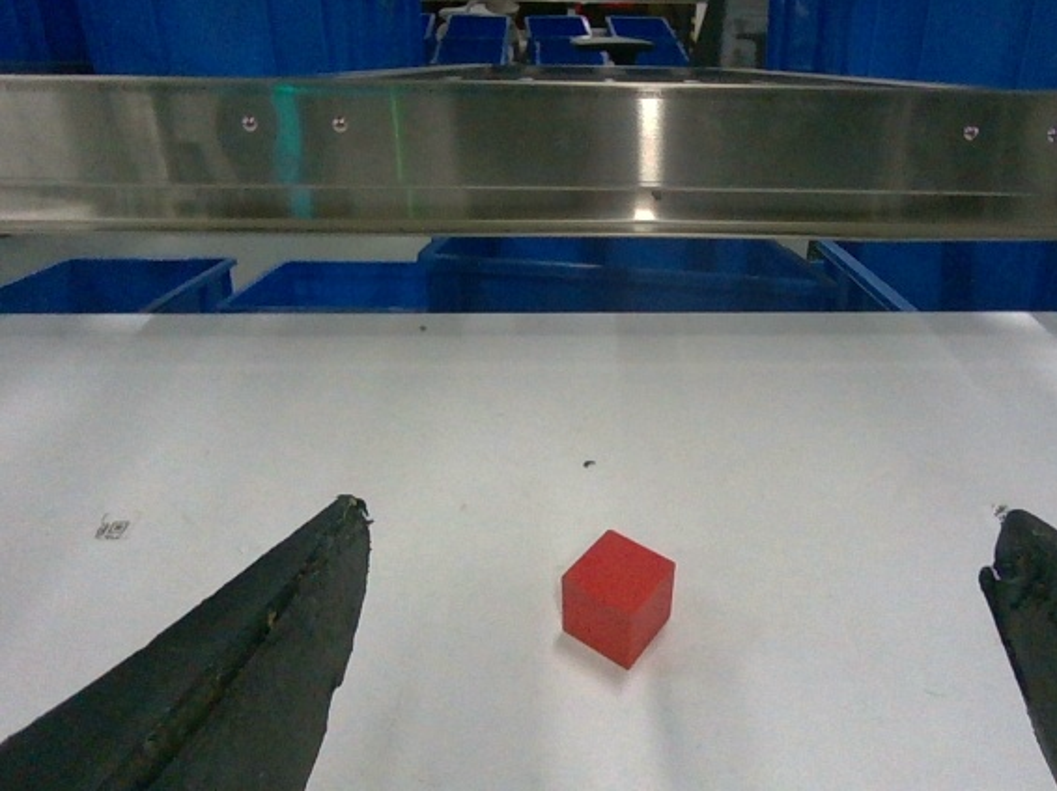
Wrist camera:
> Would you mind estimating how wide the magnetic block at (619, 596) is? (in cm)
5 cm.
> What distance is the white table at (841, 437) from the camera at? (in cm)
45 cm.
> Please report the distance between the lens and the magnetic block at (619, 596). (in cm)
30 cm.
